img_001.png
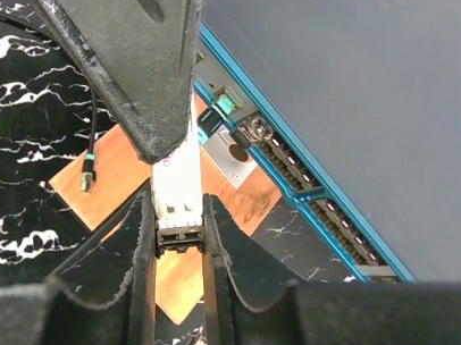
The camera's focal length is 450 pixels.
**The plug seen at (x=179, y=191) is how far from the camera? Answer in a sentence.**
The range from the camera to the plug seen at (x=179, y=191) is 13.0 cm.

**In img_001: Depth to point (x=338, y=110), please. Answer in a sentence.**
The camera is separated from point (x=338, y=110) by 27.1 cm.

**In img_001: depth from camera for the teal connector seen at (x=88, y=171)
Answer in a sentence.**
The teal connector seen at (x=88, y=171) lies at roughly 47.4 cm from the camera.

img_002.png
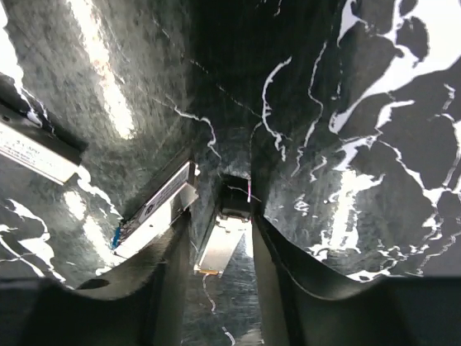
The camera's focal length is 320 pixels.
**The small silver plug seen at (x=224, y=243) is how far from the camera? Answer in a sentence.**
The small silver plug seen at (x=224, y=243) sits 14.7 cm from the camera.

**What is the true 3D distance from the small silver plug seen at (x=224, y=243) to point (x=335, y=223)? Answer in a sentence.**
The direct distance between the small silver plug seen at (x=224, y=243) and point (x=335, y=223) works out to 5.3 cm.

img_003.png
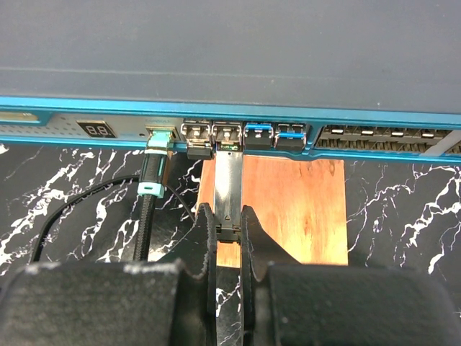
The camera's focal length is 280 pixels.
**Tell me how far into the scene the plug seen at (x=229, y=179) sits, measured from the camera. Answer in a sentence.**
The plug seen at (x=229, y=179) is at a depth of 13.5 cm.

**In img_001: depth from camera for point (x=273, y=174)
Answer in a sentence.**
In camera coordinates, point (x=273, y=174) has a depth of 28.2 cm.

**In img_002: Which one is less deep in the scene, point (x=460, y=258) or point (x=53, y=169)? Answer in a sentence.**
Point (x=460, y=258) and point (x=53, y=169) differ in depth, and the closer of them is point (x=53, y=169).

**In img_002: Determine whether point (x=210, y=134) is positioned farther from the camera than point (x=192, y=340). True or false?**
False

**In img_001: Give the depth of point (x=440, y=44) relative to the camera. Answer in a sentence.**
Point (x=440, y=44) sits 34.5 cm from the camera.

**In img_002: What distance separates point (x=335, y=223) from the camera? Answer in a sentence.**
The depth at point (x=335, y=223) is 15.2 cm.

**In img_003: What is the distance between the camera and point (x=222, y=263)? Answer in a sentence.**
The picture puts point (x=222, y=263) at a depth of 39.3 cm.

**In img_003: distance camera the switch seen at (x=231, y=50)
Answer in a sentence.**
As far as I can tell, the switch seen at (x=231, y=50) is 13.6 cm from the camera.

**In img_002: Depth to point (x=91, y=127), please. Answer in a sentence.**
In camera coordinates, point (x=91, y=127) has a depth of 11.5 cm.

